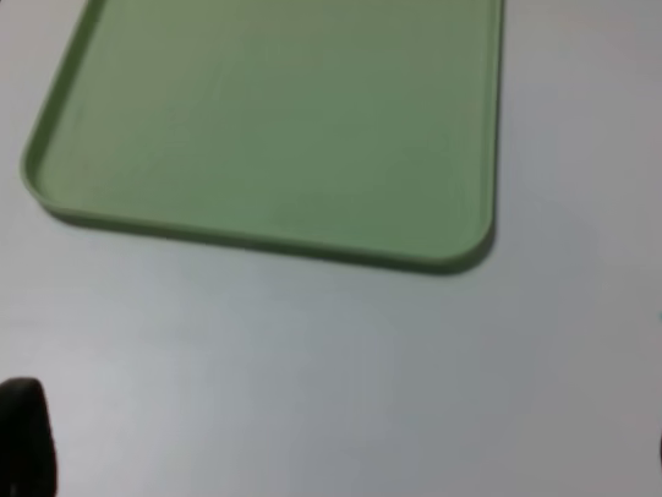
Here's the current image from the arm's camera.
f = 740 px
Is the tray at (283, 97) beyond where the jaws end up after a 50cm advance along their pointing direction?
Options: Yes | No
No
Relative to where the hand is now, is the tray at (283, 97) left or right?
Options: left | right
left
